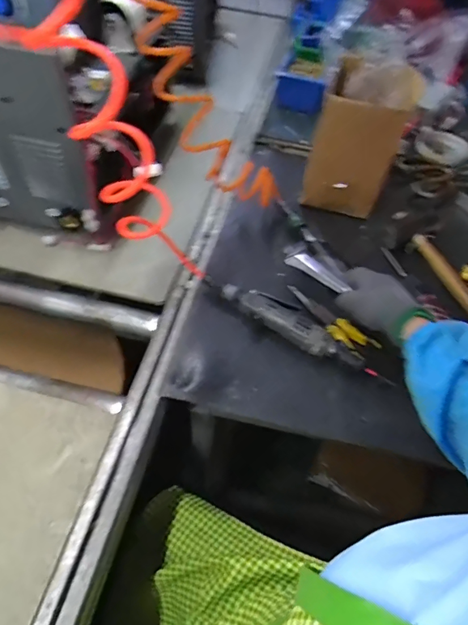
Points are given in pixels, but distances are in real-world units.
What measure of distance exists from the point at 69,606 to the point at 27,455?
0.177 metres

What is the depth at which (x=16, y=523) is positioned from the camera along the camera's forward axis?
0.497m

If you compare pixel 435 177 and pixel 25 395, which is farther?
pixel 435 177

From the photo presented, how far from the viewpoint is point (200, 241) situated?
79.6 centimetres

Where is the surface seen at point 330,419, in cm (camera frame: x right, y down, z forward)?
(13.2, 14.6, 59.6)

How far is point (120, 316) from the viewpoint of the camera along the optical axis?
0.678m

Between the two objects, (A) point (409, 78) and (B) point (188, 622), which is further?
(A) point (409, 78)

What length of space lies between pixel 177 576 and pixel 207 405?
0.240 m

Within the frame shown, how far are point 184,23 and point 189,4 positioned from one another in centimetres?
3.9

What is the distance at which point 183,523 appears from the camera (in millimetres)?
660

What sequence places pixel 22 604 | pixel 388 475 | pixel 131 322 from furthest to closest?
pixel 388 475, pixel 131 322, pixel 22 604

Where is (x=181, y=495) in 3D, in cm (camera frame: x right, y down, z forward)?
(-8.4, 29.5, 70.4)

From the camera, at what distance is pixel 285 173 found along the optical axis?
0.915 meters

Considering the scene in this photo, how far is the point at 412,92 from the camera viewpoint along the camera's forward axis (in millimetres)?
846

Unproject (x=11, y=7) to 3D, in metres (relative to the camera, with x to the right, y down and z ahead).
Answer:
(-0.253, -0.347, 0.497)

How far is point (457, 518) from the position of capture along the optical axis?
0.298 meters

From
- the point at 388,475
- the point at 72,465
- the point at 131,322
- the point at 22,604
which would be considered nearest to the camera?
the point at 22,604

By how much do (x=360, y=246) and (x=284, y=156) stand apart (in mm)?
282

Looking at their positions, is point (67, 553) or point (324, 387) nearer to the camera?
point (67, 553)

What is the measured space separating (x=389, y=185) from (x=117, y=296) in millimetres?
614

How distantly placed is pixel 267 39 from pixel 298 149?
67.8 centimetres

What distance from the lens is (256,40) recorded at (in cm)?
138.1

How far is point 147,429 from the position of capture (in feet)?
1.881
